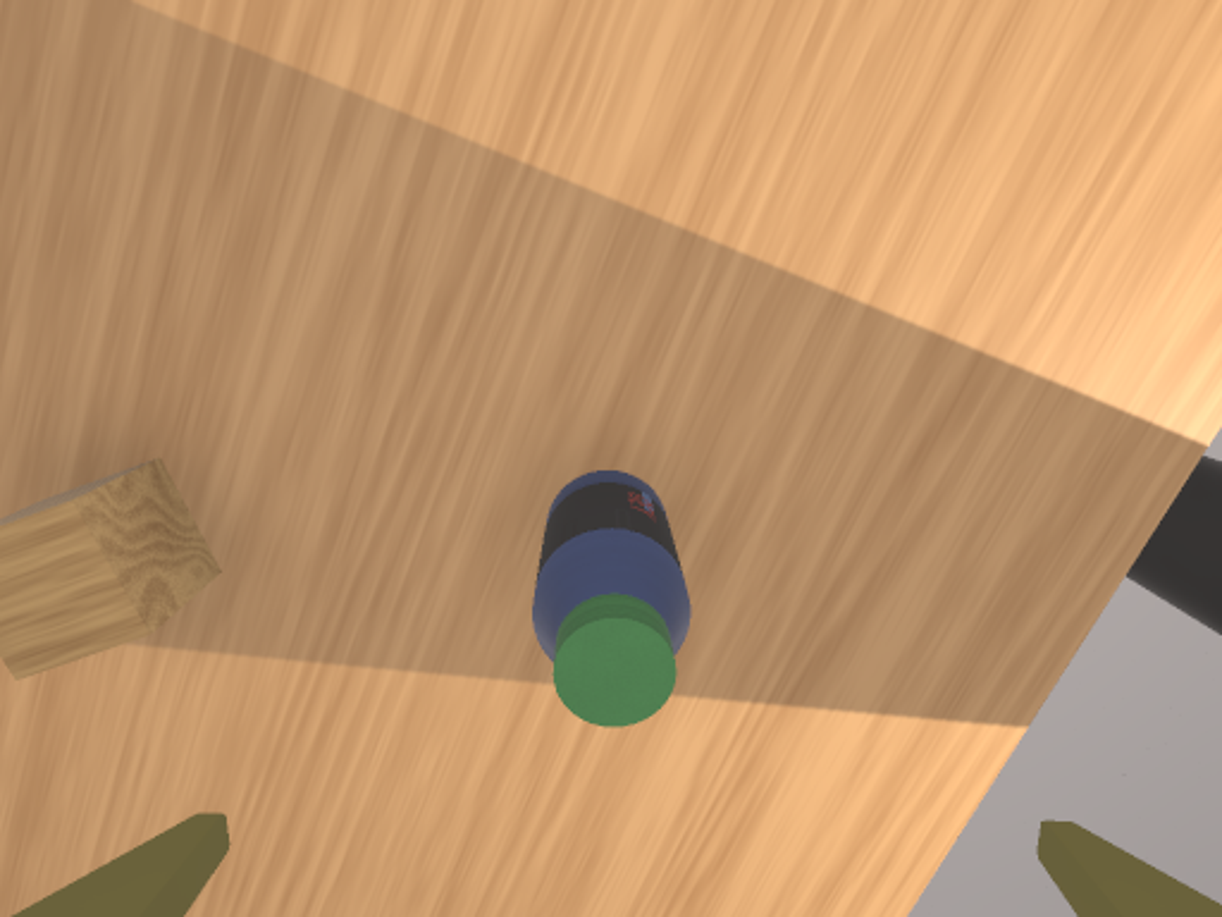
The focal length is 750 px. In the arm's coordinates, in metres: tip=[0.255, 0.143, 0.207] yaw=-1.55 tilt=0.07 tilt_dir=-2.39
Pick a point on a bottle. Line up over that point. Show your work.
Bottle: at (609, 598)
Spot straight below the gripper: (605, 459)
Error right in the image ≈ -0.001 m
Error up in the image ≈ -0.012 m
Image right, in the arm's axes = (cos(yaw), sin(yaw)) = (cos(-1.55), sin(-1.55)) = (0.021, -1.000)
Image up, in the arm's axes = (-sin(yaw), cos(yaw)) = (1.000, 0.021)
Move = error right × image right + error up × image up = -0.001 × (0.021, -1.000) + (-0.012) × (1.000, 0.021) = (-0.012, 0.001) m
New position = tip + move = (0.255, 0.143) + (-0.012, 0.001) = (0.243, 0.144) m
Distance to move = √((-0.012)² + 0.001²) = 0.012 m
Lined up before the move (within 0.02 m)? 0.012 < 0.02, so yes
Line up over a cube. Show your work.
Cube: at (96, 569)
Spot straight below the gripper: (605, 459)
Error right in the image ≈ -0.155 m
Error up in the image ≈ -0.019 m
Image right, in the arm's axes = (cos(yaw), sin(yaw)) = (cos(-1.55), sin(-1.55)) = (0.021, -1.000)
Image up, in the arm's axes = (-sin(yaw), cos(yaw)) = (1.000, 0.021)
Move = error right × image right + error up × image up = -0.155 × (0.021, -1.000) + (-0.019) × (1.000, 0.021) = (-0.022, 0.155) m
New position = tip + move = (0.255, 0.143) + (-0.022, 0.155) = (0.233, 0.298) m
Distance to move = √((-0.022)² + 0.155²) = 0.157 m
Lined up before the move (within 0.02 m)? 0.157 ≥ 0.02, so no
